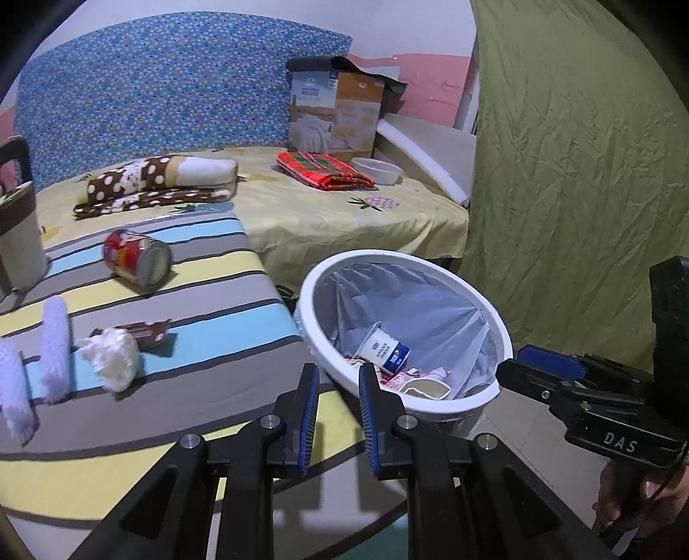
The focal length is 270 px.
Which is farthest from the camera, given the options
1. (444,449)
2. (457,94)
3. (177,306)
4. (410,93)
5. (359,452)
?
(410,93)

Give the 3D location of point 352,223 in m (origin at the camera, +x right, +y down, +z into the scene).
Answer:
(0.026, -0.196, 0.642)

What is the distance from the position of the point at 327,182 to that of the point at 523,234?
27.93 inches

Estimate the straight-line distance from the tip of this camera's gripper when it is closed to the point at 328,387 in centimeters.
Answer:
6.4

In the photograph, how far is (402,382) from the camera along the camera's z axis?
1.024 feet

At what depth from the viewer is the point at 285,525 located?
0.344 ft

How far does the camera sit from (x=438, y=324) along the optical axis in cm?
35.2

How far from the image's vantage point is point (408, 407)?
17.6 centimetres

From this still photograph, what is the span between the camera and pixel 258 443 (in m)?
0.067

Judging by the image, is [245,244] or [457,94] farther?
[457,94]

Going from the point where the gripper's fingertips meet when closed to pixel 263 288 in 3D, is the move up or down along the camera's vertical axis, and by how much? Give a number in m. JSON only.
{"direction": "up", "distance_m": 0.048}

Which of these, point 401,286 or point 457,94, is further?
point 457,94

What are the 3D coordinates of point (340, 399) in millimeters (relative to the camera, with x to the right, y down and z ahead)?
(-1, 71, 185)

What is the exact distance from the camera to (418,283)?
1.205ft

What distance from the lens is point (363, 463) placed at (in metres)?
0.145

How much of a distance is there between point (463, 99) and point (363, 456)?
52.42 inches

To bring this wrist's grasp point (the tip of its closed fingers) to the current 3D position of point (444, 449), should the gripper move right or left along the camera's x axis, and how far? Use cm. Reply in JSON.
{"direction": "right", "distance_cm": 3.0}

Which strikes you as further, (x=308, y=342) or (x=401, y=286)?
(x=401, y=286)

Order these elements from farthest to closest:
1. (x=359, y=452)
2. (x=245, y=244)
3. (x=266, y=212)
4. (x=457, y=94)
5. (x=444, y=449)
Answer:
(x=457, y=94)
(x=266, y=212)
(x=245, y=244)
(x=359, y=452)
(x=444, y=449)

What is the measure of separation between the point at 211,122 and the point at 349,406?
1428 millimetres

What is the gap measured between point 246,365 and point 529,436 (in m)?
0.995

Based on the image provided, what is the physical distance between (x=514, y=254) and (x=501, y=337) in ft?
2.423

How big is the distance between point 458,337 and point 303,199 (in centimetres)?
55.7

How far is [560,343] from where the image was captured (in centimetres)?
75.3

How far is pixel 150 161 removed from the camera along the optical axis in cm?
49.9

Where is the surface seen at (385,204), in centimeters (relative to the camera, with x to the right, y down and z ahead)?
(13.9, -30.8, 79.4)

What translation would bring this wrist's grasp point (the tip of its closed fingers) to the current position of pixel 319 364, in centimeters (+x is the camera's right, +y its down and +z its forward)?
(-1.7, 1.5, 7.6)
